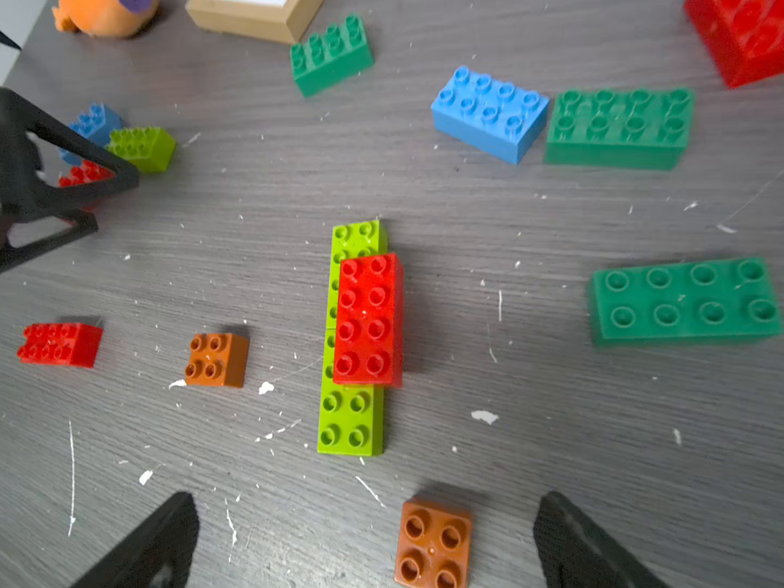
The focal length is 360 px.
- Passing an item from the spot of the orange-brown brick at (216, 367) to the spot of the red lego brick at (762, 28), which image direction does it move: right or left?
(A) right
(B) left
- (A) right
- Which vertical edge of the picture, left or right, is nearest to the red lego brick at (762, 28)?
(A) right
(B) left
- (A) right
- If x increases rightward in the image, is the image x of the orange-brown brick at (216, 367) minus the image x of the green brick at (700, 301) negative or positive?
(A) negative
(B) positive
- (A) negative
